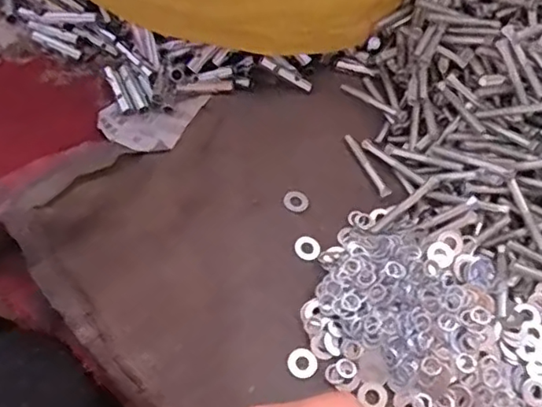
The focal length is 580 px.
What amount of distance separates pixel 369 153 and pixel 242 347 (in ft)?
0.548

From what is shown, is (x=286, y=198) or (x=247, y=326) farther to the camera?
(x=286, y=198)

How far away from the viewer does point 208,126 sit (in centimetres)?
43.4

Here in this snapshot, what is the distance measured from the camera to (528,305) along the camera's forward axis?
0.356 m

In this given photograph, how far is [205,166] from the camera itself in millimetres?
407

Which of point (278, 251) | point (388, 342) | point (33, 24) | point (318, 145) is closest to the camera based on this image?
point (388, 342)

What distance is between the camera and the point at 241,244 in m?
0.377

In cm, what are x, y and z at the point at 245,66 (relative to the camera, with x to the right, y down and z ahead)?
(-2.0, -10.8, 46.2)

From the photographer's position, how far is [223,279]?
365mm

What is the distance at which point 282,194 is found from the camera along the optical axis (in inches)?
15.72

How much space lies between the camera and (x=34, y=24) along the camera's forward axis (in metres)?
0.482

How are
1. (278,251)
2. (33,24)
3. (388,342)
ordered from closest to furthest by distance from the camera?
(388,342) < (278,251) < (33,24)

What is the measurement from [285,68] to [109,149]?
0.481ft

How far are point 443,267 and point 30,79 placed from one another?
338mm

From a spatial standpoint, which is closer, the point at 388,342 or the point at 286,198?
the point at 388,342

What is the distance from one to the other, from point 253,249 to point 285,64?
0.523 feet

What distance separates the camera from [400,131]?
434 millimetres

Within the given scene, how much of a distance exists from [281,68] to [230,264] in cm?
16.9

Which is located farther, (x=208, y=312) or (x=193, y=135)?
(x=193, y=135)

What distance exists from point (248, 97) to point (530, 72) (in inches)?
8.24

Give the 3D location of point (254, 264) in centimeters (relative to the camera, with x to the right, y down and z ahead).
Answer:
(-1.0, 3.9, 37.0)

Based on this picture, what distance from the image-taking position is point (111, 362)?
340mm

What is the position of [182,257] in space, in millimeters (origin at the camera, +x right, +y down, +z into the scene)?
(-55, 34, 369)
